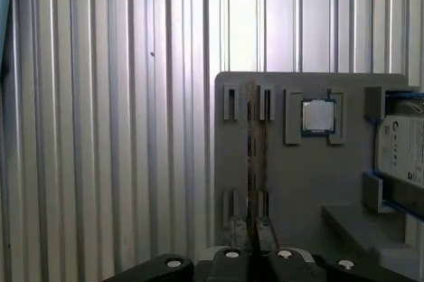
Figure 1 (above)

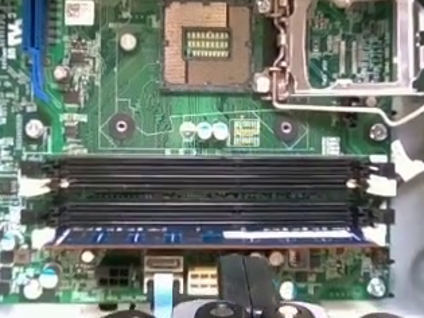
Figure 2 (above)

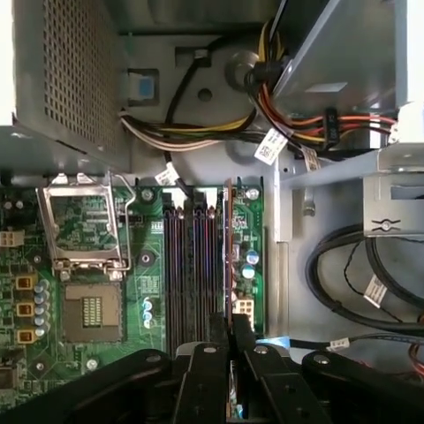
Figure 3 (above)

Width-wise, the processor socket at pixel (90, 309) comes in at 40 mm.
